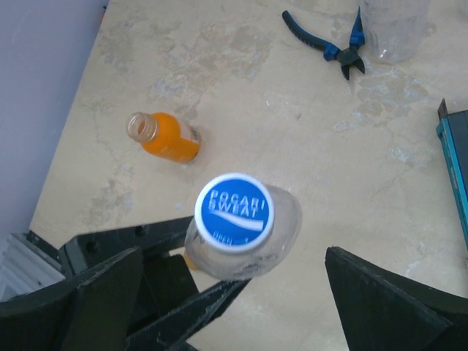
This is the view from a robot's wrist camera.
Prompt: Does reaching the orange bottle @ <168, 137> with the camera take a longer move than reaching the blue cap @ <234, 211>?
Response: yes

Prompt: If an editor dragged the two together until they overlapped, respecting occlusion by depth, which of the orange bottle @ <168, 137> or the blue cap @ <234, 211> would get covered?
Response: the orange bottle

